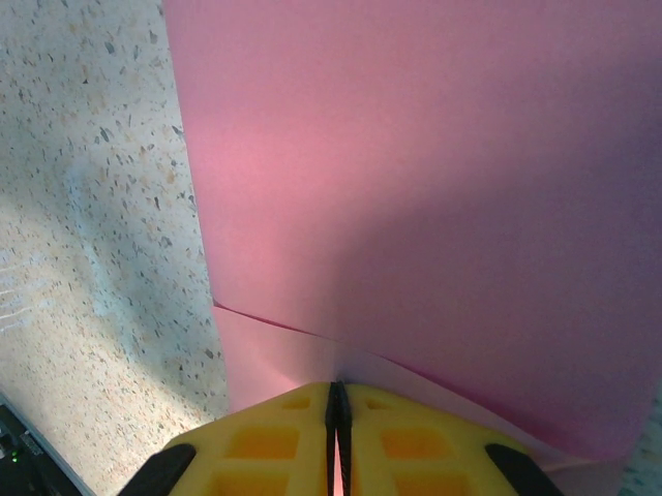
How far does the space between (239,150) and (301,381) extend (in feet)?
0.188

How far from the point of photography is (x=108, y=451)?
238mm

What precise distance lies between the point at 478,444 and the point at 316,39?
71 mm

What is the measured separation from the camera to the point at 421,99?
0.200 feet

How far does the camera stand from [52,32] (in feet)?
0.404

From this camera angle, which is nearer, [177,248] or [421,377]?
[421,377]

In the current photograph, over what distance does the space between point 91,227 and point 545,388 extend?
0.507 feet

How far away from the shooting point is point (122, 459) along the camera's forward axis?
0.223 meters

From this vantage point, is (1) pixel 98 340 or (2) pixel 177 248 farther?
(1) pixel 98 340

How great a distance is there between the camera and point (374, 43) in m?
0.062

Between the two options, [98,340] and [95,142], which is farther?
[98,340]

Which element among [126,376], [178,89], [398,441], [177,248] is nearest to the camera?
[398,441]

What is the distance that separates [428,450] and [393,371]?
1.7 centimetres

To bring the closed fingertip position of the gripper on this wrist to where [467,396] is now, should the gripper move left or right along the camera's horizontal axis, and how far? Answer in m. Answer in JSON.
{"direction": "right", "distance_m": 0.023}

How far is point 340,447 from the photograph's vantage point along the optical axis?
0.265 feet

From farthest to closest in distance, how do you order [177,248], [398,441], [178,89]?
[177,248] > [178,89] > [398,441]

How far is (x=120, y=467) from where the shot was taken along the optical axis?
0.232 m

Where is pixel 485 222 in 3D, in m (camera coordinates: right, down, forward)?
(0.023, -0.004, 0.061)

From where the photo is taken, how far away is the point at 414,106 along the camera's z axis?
62mm

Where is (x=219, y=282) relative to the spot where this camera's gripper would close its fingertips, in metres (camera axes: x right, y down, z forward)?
(-0.032, -0.026, 0.016)

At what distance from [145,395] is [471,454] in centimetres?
15.3

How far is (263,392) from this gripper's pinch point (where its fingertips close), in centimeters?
2.9

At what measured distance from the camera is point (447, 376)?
0.074m

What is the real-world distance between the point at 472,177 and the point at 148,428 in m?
0.184

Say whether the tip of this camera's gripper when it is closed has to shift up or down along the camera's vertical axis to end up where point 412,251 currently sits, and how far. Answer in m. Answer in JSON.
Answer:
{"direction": "up", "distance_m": 0.035}

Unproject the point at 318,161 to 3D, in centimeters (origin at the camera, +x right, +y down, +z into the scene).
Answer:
(-0.3, -1.7, 7.7)

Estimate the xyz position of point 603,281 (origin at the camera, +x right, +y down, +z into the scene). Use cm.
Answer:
(3.6, 0.4, 5.4)
